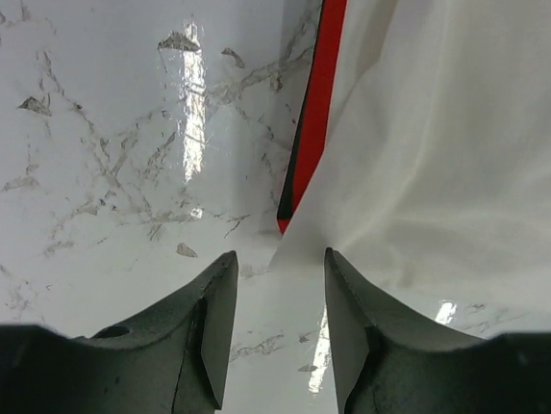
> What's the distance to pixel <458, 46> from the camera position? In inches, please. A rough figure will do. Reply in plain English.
Depth: 5 inches.
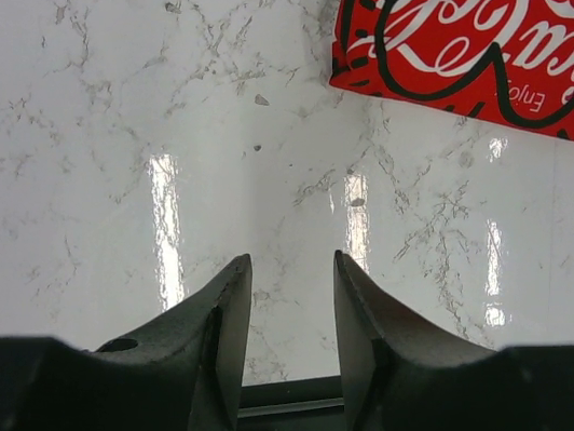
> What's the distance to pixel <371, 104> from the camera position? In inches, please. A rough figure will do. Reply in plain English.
Depth: 12 inches.
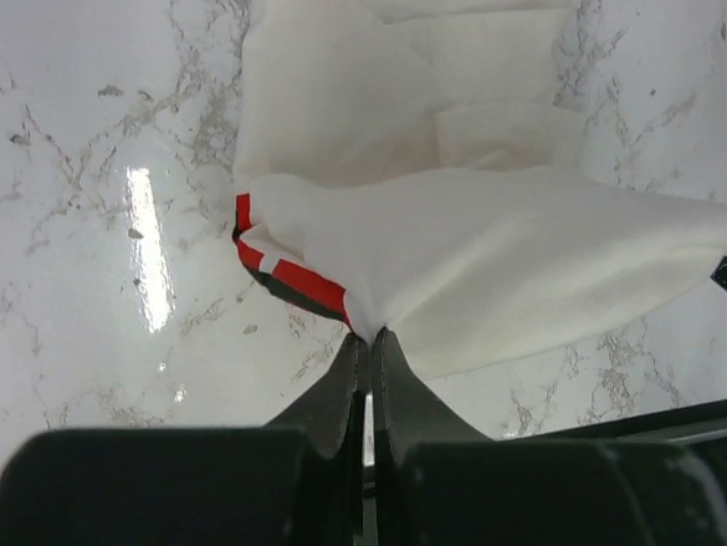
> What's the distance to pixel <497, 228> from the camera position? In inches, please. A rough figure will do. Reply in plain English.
Depth: 7 inches.
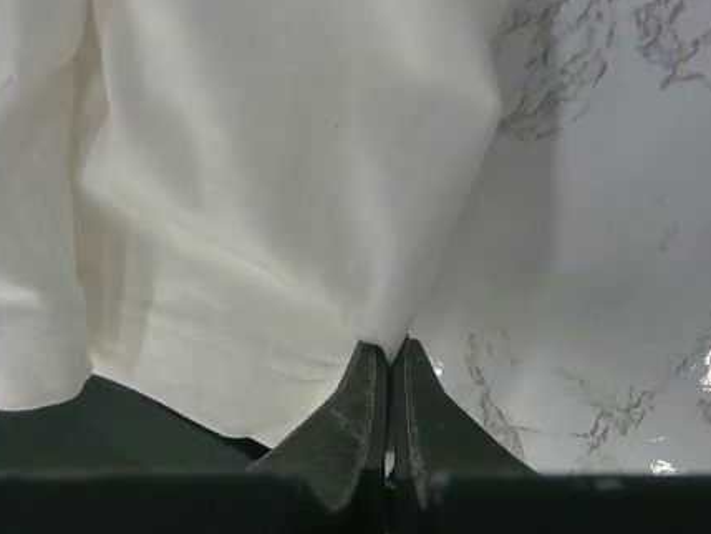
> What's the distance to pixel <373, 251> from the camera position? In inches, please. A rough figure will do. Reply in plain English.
Depth: 6 inches.
